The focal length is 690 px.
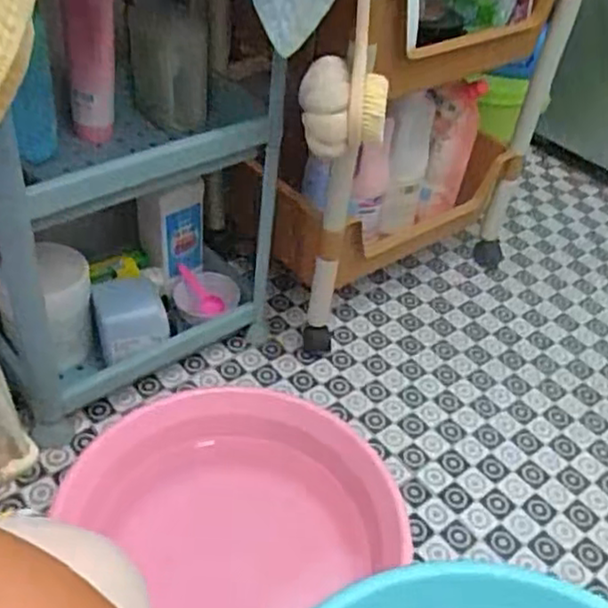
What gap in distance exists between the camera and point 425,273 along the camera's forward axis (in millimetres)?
1239

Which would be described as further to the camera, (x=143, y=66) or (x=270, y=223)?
(x=270, y=223)

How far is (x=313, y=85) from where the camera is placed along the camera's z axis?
706mm

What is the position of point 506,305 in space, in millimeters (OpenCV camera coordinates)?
(349, 3, 1196)

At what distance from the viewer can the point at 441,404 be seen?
1009 millimetres

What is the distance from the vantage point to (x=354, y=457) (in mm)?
813

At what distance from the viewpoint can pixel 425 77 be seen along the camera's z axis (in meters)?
0.898

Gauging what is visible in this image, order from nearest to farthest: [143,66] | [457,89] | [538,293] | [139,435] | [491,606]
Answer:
[491,606], [139,435], [143,66], [457,89], [538,293]

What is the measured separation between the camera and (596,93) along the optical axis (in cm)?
138.8

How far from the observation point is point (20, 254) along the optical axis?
71.9cm

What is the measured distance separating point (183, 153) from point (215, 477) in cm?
37.6

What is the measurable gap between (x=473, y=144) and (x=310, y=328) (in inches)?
16.72

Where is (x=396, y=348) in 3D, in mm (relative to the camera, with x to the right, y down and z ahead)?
(145, 70, 1089)

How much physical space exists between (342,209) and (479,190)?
262mm

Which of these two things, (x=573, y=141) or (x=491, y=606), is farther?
(x=573, y=141)

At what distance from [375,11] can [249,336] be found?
503 millimetres

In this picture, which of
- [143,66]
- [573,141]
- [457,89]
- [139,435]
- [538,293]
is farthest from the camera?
[573,141]

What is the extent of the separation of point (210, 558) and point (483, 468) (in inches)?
14.79

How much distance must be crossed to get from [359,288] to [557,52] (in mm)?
480

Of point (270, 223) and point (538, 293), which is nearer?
point (270, 223)

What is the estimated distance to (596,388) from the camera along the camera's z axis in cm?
106.6

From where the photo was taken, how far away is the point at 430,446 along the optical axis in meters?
0.948

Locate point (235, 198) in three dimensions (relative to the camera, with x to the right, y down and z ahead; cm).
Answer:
(-10.5, -16.1, 106.1)
